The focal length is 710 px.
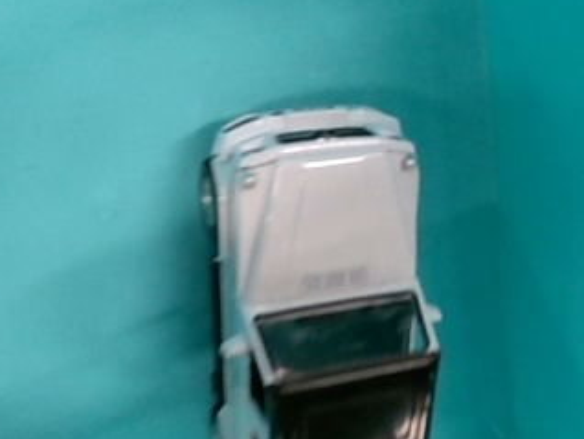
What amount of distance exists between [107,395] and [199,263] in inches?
1.95

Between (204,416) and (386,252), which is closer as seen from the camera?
(386,252)

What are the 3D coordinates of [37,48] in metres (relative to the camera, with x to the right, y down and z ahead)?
(-0.058, -0.039, 0.161)

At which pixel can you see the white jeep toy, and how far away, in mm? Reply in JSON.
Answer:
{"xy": [318, 337], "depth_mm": 163}

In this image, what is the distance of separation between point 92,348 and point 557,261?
0.132 meters

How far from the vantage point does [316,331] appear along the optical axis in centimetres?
16.4

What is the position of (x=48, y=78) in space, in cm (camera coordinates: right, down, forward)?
(-5.7, -3.3, 16.4)

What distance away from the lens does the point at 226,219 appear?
0.165 m

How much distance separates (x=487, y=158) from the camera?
0.211 meters

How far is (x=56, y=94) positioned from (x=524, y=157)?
0.124m

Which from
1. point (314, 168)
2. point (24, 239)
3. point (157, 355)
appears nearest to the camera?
point (314, 168)

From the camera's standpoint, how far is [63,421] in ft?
0.673

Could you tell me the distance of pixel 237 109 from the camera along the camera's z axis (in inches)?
7.17

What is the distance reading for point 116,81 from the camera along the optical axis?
0.169m

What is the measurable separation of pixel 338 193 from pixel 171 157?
0.047m

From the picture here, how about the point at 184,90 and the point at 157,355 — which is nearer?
the point at 184,90

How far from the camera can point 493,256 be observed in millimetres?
227

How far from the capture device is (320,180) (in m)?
0.160
